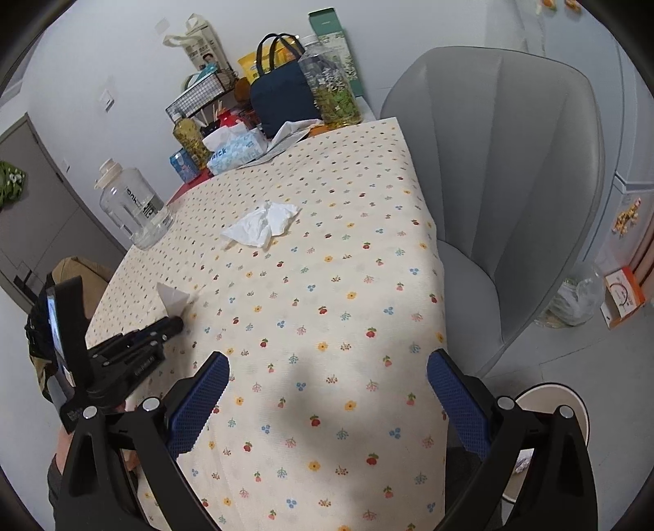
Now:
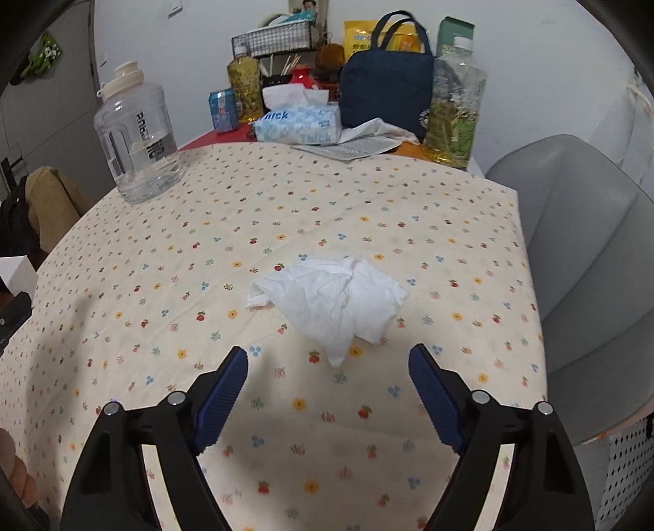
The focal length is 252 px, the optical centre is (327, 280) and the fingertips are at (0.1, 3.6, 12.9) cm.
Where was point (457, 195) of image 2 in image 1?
[343, 143]
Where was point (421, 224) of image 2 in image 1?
[315, 172]
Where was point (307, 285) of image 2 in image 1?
[244, 224]
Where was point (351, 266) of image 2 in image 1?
[264, 207]
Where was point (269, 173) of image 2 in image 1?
[226, 190]
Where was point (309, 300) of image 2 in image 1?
[246, 230]
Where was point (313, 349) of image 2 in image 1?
[254, 251]
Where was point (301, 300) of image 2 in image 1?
[242, 231]
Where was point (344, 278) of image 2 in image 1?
[261, 213]
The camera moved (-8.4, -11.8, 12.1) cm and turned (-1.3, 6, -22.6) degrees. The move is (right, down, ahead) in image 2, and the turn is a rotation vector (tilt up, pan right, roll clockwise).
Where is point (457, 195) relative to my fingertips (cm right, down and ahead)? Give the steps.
Match in image 1: (343, 143)
Lens distortion: too large to triangulate
Depth by eye ≈ 27.5 cm
Right of the camera ≈ 16.5 cm
Down from the camera ≈ -10.8 cm
From the fingertips = (right, down, depth) - fingertips = (16.5, -10.8, 27.5) - (0.1, 3.6, 12.9) = (16.4, -14.4, 14.6) cm
Between the fingers? no
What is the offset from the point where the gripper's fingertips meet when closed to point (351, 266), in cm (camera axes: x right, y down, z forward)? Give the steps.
Match in image 1: (264, 207)
Lens distortion: small
With the camera's turn undone = (264, 207) rotated by (1.3, -6, 22.6) degrees = (271, 174)
Shift in y = 174 - 266 = -92 px
Pixels from centre = 174 - 280 = -106 px
Depth = (focal length * move down - pixels from centre * move ahead) / shift = (252 * (-11.8) - (-106) * 12.1) / (-92) = (-2973.6 - (-1282.6)) / (-92) = -1691 / (-92) = 18.4 cm
Right of the camera = (x - centre x) * depth / focal length = (351 - 327) * 18.4 / 252 = 1.8 cm
Down from the camera = (y - centre y) * depth / focal length = (266 - 280) * 18.4 / 252 = -1.0 cm
From the fingertips = (right, down, depth) - fingertips = (1.8, -1.0, 18.4) - (0.1, 3.6, 12.9) = (1.7, -4.6, 5.5) cm
Between the fingers? no
